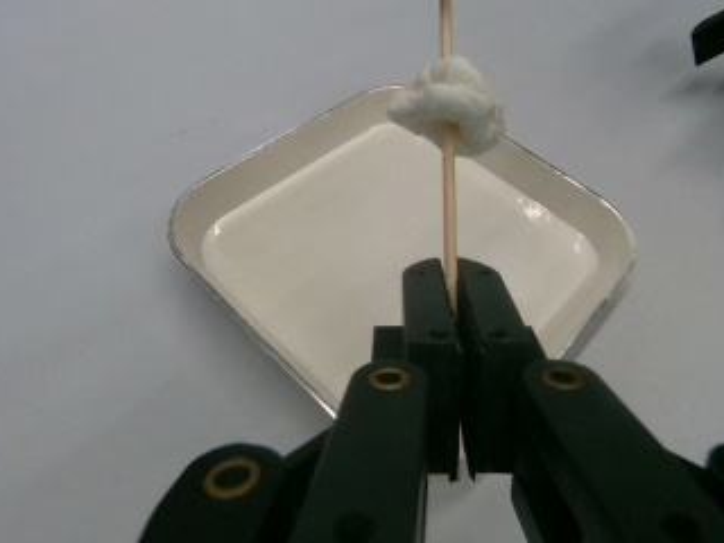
gripper opening for the small marshmallow near (446,96) (millimetres) = 26
farther target (the shallow white tray near (302,229), the small marshmallow near (446,96)) = shallow white tray
